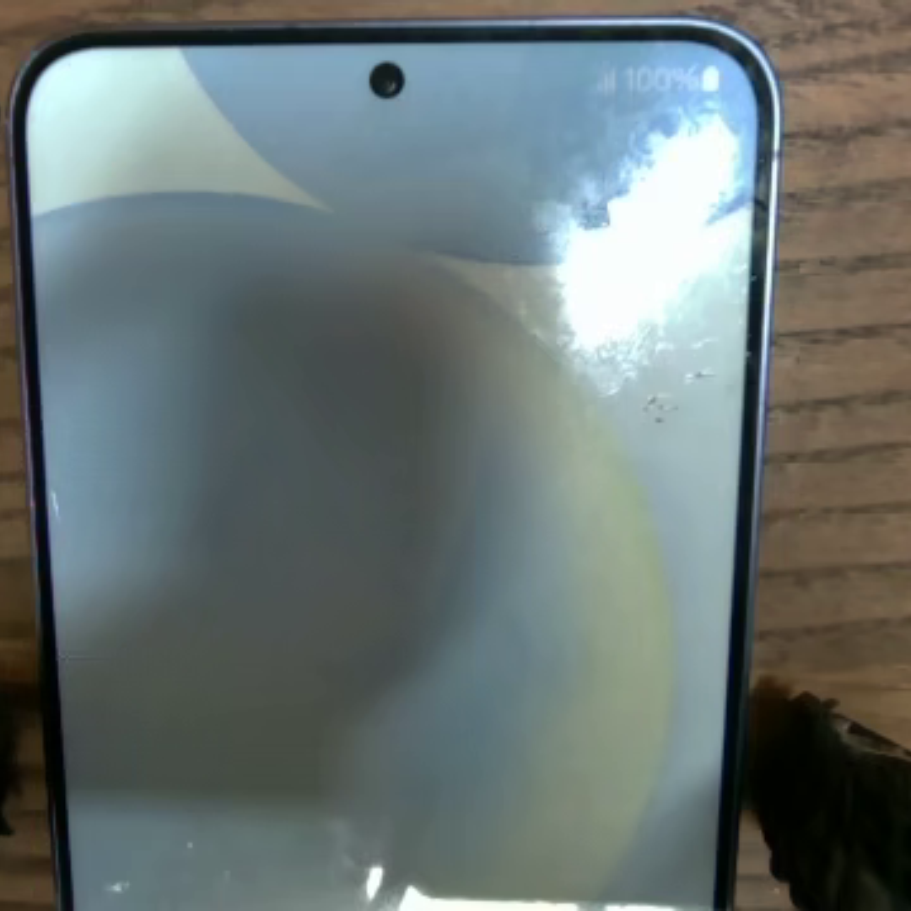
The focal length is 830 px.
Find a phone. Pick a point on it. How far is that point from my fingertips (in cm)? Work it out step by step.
Where the fingertips would meet: at (388, 747), depth ≈ 9.5 cm
Phone: at (398, 231), depth ≈ 8.4 cm
Ahead = object depth − fingertip depth = 8.4 − 9.5 = -1.1 cm
Right of the fingertips ≈ 0.1 cm
Down from the fingertips ≈ -5.7 cm
Total distance = √(ahead² + right² + down²) = √((-1.1)² + 0.1² + (-5.7)²) = 5.8 cm
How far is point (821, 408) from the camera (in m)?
0.093
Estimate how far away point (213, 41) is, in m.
0.082
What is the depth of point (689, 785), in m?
0.091
